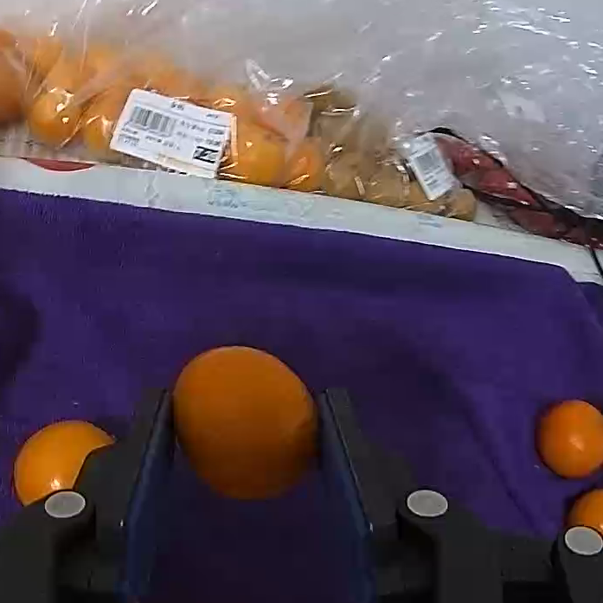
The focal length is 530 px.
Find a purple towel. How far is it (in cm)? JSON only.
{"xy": [33, 310], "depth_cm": 18.9}
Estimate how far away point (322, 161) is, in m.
0.291
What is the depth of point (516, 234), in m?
0.299
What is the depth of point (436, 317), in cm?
25.7
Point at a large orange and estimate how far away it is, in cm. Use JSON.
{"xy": [244, 411], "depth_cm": 10.8}
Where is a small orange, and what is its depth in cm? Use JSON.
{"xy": [599, 509], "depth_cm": 18.1}
